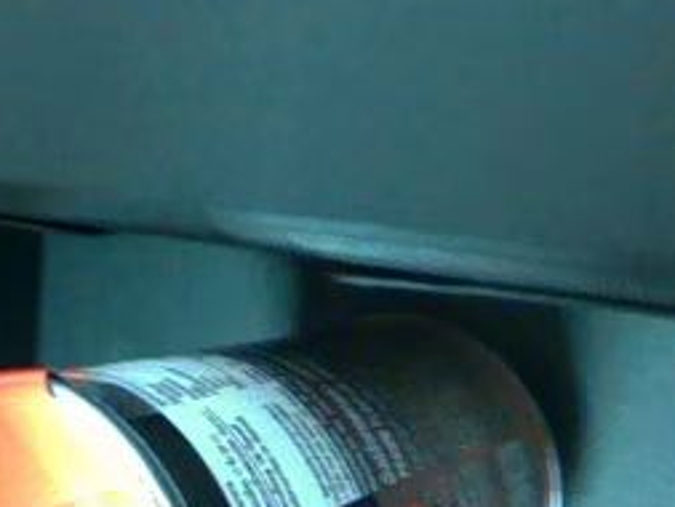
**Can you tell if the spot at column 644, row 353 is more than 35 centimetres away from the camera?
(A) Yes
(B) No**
(B) No

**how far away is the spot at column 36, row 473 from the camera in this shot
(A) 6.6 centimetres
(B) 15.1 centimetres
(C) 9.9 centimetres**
(C) 9.9 centimetres

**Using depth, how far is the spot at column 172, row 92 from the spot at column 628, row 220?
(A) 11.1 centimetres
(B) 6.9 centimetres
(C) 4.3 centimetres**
(B) 6.9 centimetres

